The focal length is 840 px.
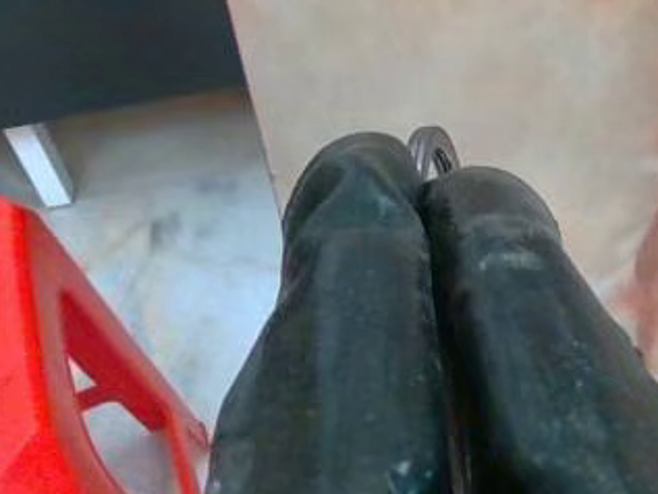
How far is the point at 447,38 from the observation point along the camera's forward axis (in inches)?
8.98

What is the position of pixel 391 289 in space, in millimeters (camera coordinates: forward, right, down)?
(63, 5, 3)

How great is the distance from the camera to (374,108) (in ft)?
0.79

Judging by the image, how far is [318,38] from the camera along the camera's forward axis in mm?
224

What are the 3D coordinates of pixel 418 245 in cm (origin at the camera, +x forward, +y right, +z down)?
(7.1, 0.8, 0.0)

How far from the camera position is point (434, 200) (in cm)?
8.3

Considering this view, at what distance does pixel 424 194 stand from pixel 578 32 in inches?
6.59

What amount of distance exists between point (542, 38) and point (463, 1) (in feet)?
0.09

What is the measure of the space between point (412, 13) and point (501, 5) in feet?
0.08

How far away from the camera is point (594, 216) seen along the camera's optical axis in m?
0.27

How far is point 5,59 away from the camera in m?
0.93

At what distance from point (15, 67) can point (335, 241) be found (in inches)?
37.63

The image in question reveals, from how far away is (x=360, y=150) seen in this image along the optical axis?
9.1 cm

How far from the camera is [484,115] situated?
0.24 metres

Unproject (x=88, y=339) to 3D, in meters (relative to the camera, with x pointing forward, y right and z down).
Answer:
(0.702, -0.196, 0.075)

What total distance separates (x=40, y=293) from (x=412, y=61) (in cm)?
40.1

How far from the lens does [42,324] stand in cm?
53.6

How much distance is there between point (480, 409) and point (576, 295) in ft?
0.04
